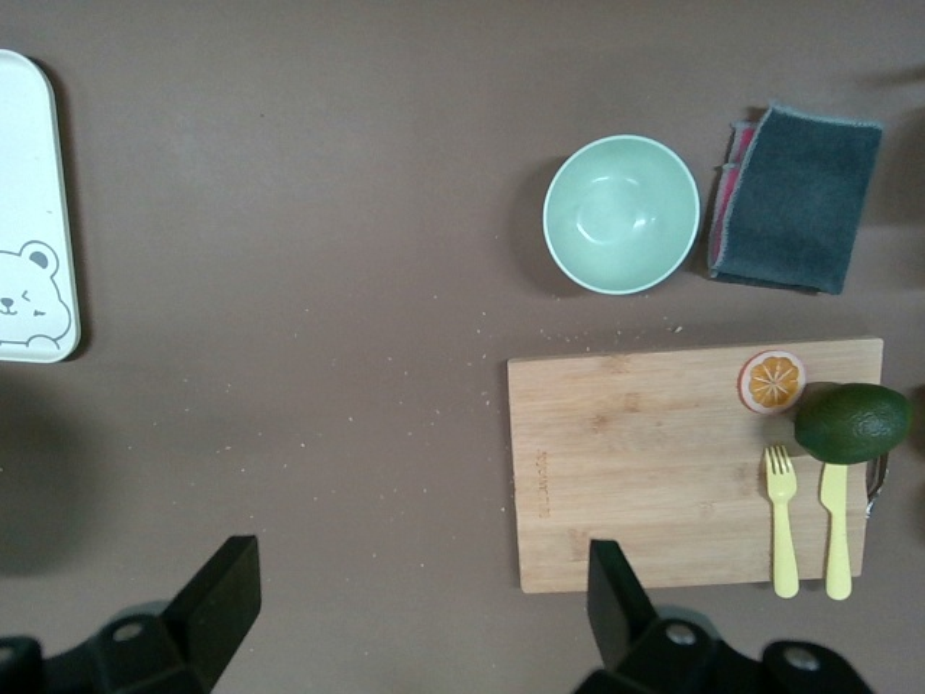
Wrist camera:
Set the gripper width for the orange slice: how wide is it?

Around 2.4 inches, I'd say.

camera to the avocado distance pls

17.5 inches or so.

